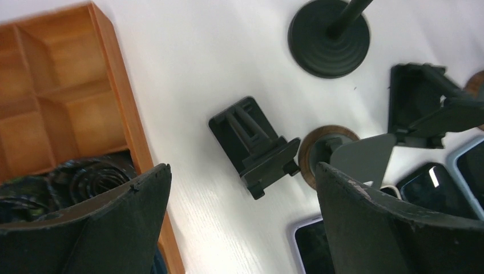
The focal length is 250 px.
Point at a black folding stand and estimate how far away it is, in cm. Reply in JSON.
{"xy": [261, 153], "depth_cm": 24.1}
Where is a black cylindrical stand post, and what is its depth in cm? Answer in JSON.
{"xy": [348, 14], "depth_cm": 27.2}
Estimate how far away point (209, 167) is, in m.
0.324
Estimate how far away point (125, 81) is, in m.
0.310
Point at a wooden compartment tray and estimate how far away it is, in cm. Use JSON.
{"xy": [69, 117], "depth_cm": 31.3}
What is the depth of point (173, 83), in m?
0.327
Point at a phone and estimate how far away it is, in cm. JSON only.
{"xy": [310, 240], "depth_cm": 31.4}
